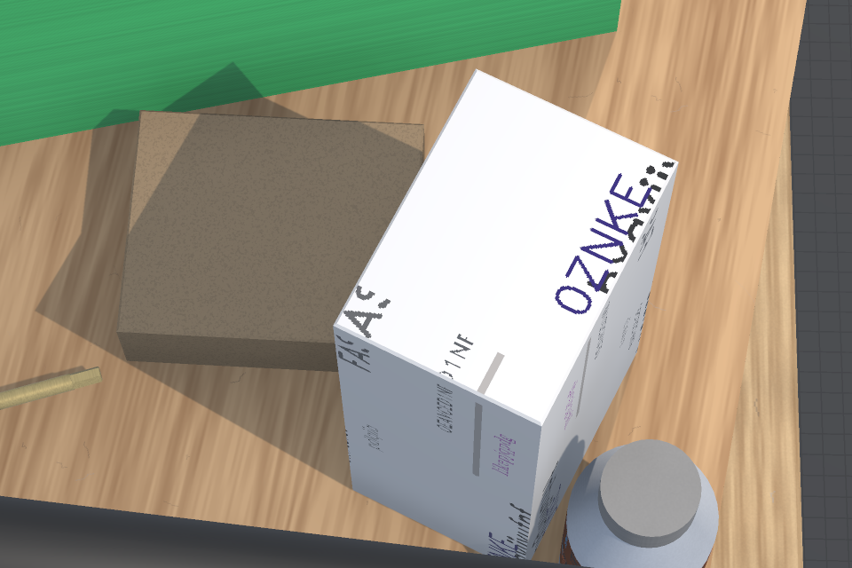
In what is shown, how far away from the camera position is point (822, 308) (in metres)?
1.754

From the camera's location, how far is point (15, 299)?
0.886 m

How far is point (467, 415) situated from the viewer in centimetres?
72.0

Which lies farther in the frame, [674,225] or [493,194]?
[674,225]

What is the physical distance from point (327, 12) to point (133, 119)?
0.091 meters

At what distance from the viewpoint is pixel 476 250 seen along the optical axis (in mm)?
713

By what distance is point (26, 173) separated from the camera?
903 mm

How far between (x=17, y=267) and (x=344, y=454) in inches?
5.26

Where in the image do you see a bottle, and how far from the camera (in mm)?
(641, 510), 755 mm

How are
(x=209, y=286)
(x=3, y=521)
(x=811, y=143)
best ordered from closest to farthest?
(x=3, y=521)
(x=209, y=286)
(x=811, y=143)

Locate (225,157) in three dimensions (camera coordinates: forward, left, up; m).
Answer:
(0.870, 0.068, 0.043)

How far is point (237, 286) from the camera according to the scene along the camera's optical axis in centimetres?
85.4

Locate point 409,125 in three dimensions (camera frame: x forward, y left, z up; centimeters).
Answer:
(87.4, 0.6, 5.4)

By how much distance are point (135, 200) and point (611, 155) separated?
208 millimetres

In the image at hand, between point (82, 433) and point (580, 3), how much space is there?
0.748 ft

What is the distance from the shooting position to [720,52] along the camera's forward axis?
3.011 ft

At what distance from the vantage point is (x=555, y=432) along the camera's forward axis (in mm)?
737

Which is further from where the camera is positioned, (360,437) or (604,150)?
(360,437)
